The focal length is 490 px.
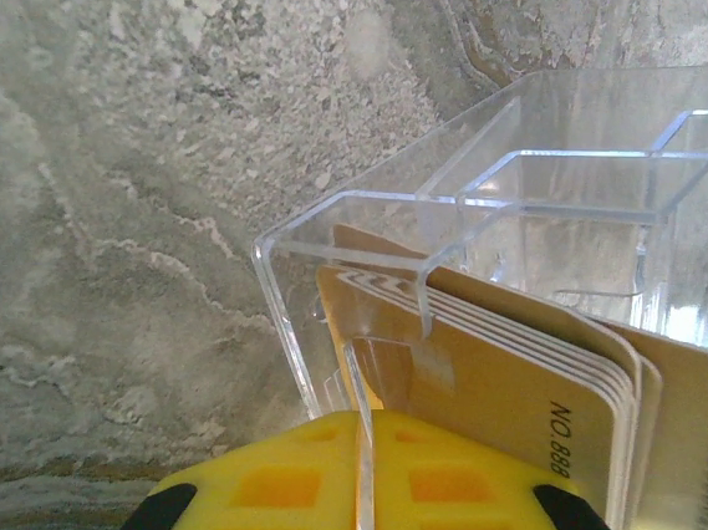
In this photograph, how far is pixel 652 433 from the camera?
5.8cm

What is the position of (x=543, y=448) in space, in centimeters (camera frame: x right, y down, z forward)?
(2.4, 2.4, 6.3)

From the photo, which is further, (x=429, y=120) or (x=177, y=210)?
(x=429, y=120)

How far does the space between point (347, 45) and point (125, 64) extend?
0.132 ft

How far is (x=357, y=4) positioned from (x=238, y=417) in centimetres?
7.7

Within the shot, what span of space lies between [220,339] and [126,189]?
0.029 meters

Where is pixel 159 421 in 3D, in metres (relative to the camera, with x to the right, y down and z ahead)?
(-0.031, 0.025, 0.077)

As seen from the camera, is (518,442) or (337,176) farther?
(337,176)

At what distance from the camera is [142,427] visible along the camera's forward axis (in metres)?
0.075

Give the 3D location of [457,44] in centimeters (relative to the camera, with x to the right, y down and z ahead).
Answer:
(2.4, -5.0, 11.0)

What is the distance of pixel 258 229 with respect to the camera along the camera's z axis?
0.082 metres

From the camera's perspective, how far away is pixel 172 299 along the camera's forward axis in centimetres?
7.4

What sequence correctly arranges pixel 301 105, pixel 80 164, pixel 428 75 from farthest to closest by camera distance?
1. pixel 428 75
2. pixel 301 105
3. pixel 80 164

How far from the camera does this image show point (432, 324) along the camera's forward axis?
68 mm

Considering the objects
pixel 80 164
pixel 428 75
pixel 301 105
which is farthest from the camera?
pixel 428 75

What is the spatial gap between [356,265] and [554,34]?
4.30 inches

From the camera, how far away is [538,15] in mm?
133

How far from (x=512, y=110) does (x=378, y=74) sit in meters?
0.050

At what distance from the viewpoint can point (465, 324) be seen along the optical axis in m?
0.065

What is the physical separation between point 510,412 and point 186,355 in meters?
0.049

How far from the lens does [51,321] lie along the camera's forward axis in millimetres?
62

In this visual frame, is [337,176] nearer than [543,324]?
No

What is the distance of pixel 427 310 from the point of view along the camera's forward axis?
0.069 m
